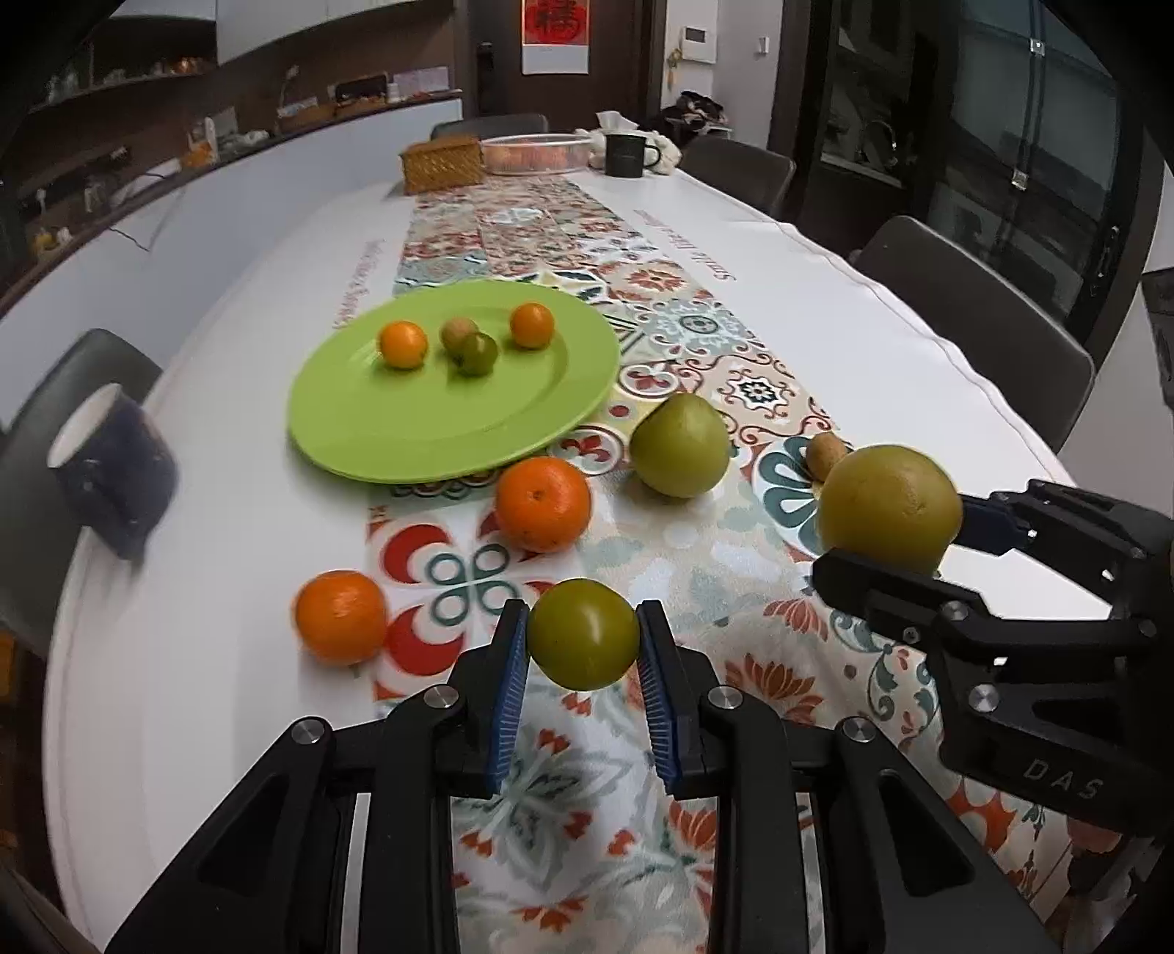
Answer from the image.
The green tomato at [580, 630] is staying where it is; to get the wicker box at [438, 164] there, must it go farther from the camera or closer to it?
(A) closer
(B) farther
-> A
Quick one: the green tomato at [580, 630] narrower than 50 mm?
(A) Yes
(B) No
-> A
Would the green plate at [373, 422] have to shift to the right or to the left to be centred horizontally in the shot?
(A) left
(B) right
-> B
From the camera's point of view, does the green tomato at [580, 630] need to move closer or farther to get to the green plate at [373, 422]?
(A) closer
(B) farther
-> B
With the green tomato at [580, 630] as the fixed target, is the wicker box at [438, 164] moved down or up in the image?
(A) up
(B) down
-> B
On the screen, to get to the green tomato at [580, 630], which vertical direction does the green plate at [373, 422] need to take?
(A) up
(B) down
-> B
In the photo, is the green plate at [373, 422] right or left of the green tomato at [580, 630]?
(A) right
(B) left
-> B
